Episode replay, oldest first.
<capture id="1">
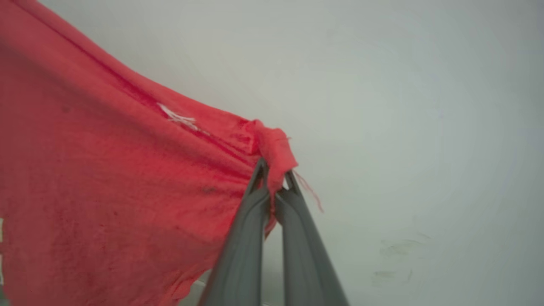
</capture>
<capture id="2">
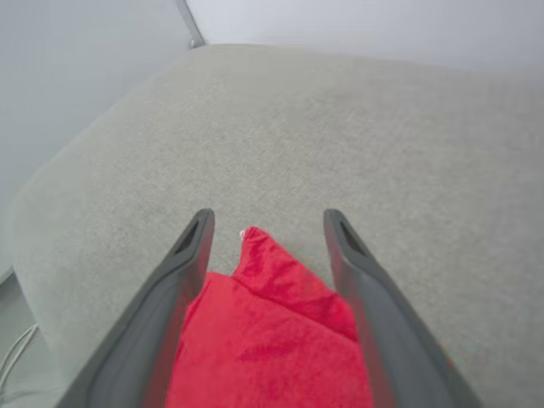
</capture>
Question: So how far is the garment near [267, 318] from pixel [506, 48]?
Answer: Close to 20.9 inches.

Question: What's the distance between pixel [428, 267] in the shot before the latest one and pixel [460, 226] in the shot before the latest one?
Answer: About 5.0 inches apart.

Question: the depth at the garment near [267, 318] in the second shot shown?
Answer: 6.6 inches or so.

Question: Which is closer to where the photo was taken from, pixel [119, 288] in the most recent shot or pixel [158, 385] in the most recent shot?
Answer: Closer: pixel [158, 385] in the most recent shot

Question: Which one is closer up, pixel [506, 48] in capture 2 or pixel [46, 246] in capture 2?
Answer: Closer: pixel [46, 246] in capture 2

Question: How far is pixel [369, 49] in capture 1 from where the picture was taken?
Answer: I'd say 11.5 inches.

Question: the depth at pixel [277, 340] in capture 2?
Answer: Around 6.4 inches.

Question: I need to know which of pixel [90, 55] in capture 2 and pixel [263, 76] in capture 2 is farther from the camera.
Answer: Pixel [90, 55] in capture 2 is the more distant one.

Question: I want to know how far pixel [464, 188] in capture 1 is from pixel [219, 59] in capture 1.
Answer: My estimate is 18.5 inches.

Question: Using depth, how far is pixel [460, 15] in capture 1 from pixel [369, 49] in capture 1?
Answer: They're about 4.8 inches apart.

